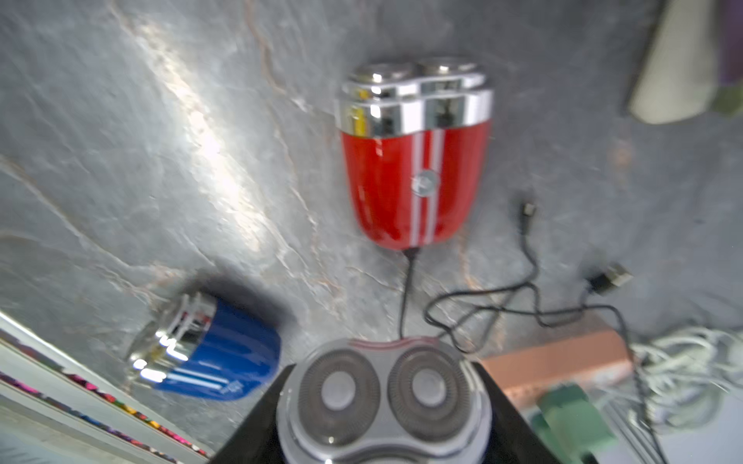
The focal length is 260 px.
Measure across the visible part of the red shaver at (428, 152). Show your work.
True span ≈ 5.2 cm
Edges: (345, 161), (486, 146)
Apparent span = sqrt((486 - 345)^2 + (161 - 146)^2) = 142 px
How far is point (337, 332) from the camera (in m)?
0.193
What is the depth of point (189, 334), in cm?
12.6
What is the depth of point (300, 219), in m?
0.134
